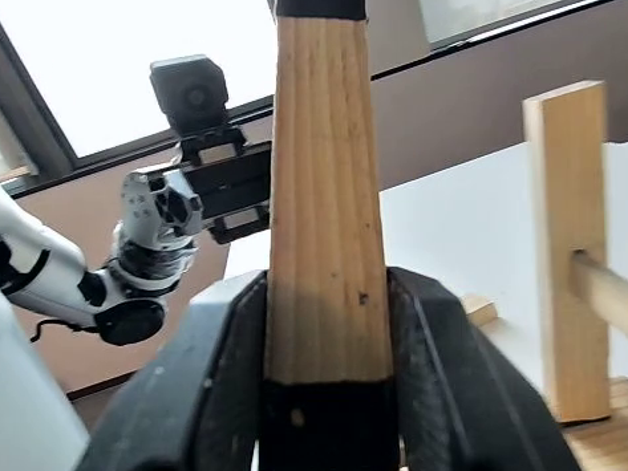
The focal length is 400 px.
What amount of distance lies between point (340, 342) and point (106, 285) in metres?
0.398

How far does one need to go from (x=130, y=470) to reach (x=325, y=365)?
0.047 metres

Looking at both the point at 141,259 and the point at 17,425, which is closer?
the point at 17,425

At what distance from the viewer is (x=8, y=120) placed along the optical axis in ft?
4.564

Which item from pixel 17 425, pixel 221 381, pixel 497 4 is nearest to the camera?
pixel 221 381

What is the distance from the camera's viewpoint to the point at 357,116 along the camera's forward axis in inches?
4.42

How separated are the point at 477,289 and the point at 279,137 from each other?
15.50 inches

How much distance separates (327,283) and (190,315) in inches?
1.31

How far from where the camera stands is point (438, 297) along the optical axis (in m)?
0.075

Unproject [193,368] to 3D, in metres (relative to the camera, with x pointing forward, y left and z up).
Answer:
(0.064, 0.019, -0.021)

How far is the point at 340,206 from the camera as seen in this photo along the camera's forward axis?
10.4cm

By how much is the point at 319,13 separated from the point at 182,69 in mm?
190

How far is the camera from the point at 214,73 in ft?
0.966

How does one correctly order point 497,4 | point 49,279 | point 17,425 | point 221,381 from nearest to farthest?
1. point 221,381
2. point 17,425
3. point 49,279
4. point 497,4

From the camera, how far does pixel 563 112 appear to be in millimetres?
200

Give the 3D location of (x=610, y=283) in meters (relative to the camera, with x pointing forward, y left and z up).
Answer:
(0.190, -0.148, -0.024)

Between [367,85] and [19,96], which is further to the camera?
[19,96]

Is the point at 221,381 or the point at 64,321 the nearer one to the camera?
the point at 221,381

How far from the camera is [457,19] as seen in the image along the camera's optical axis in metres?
1.345

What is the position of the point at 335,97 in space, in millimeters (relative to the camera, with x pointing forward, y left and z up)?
(114, -6, 38)

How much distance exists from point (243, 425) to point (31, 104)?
1.637m

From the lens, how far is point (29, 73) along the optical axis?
4.521 feet

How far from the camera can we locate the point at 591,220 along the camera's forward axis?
0.213 m
